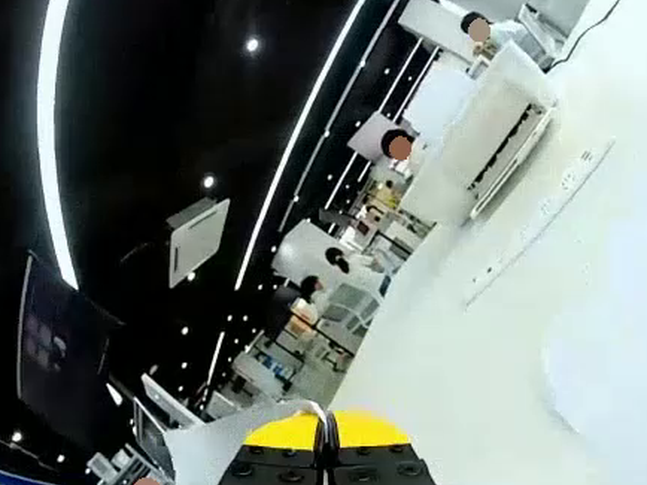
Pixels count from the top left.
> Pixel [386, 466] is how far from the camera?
68 millimetres.
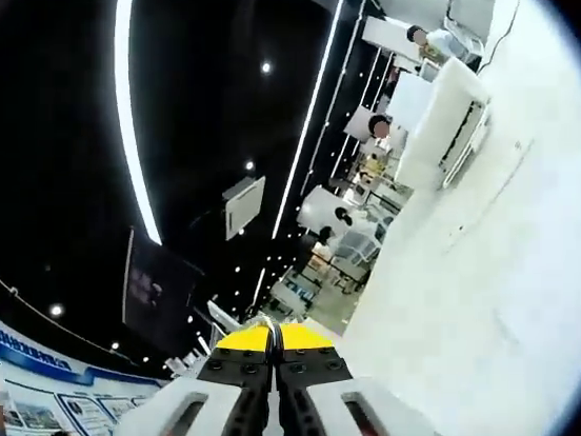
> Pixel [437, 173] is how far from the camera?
553 millimetres.
